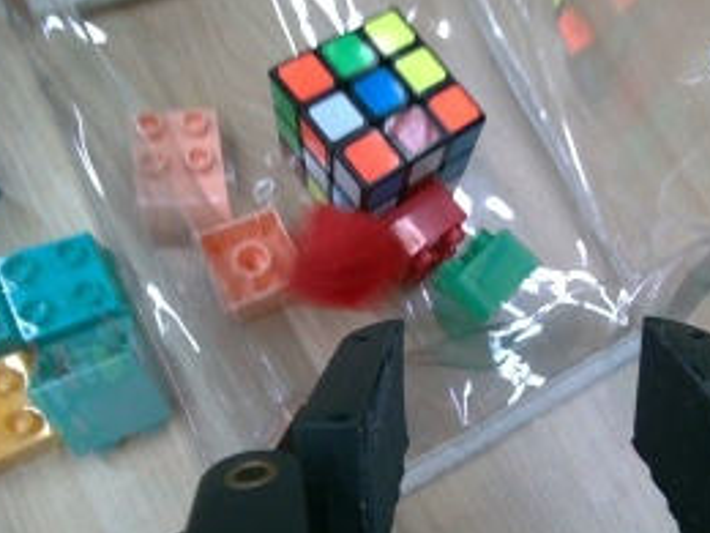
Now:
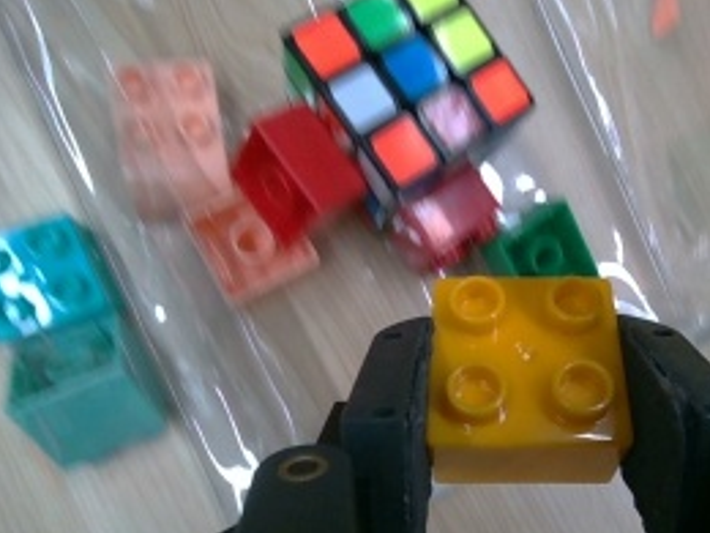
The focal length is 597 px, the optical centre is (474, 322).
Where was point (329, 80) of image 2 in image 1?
[308, 105]
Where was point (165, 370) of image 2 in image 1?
[170, 371]
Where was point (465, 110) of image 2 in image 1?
[424, 124]
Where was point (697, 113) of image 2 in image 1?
[647, 139]
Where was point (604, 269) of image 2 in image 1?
[570, 275]
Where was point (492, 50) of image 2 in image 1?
[447, 77]
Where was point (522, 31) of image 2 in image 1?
[482, 75]
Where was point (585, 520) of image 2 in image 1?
[569, 510]
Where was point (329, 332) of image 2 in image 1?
[318, 335]
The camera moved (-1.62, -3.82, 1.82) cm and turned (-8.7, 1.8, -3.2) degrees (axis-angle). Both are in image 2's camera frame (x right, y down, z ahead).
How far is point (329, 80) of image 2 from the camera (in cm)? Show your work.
Same point in image 1: (308, 105)
Lens distortion: small
Without the rotation = (308, 105) rotated by (8.7, -1.8, 3.2) degrees = (291, -18)
Parallax in y = -18 - 80 = -98 px
Pixels from centre = -18 - 322 = -340 px
Depth = (focal length × move down - pixels from centre × move ahead) / parallax = (597 × (-3.82) - (-340) × 1.82) / (-98) = (-2280.54 - (-618.8)) / (-98) = -1661.74 / (-98) = 17.0 cm
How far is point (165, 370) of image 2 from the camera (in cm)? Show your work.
Same point in image 1: (170, 371)
Lens distortion: small
Without the rotation = (170, 371) rotated by (8.7, -1.8, 3.2) degrees = (146, 262)
Parallax in y = 262 - 370 = -108 px
Pixels from centre = 262 - 322 = -60 px
Depth = (focal length × move down - pixels from centre × move ahead) / parallax = (597 × (-3.82) - (-60) × 1.82) / (-108) = (-2280.54 - (-109.2)) / (-108) = -2171.34 / (-108) = 20.1 cm
